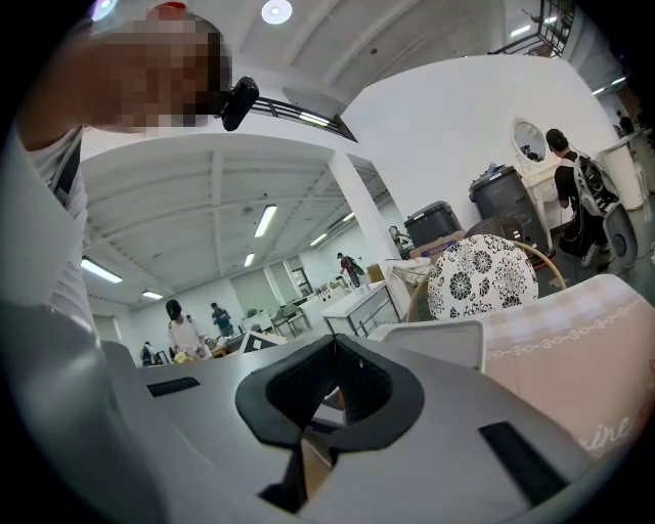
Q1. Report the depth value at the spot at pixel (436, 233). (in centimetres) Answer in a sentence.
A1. The spot at pixel (436, 233) sits 146.1 centimetres from the camera.

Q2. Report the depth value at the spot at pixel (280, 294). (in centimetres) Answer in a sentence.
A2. The spot at pixel (280, 294) sits 478.7 centimetres from the camera.

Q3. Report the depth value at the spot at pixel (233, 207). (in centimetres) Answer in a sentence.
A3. The spot at pixel (233, 207) sits 220.7 centimetres from the camera.

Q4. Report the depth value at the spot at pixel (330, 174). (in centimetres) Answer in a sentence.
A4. The spot at pixel (330, 174) sits 256.8 centimetres from the camera.

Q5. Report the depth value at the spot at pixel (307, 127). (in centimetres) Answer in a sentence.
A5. The spot at pixel (307, 127) sits 165.2 centimetres from the camera.

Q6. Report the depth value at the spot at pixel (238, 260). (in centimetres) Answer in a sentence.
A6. The spot at pixel (238, 260) sits 425.7 centimetres from the camera.

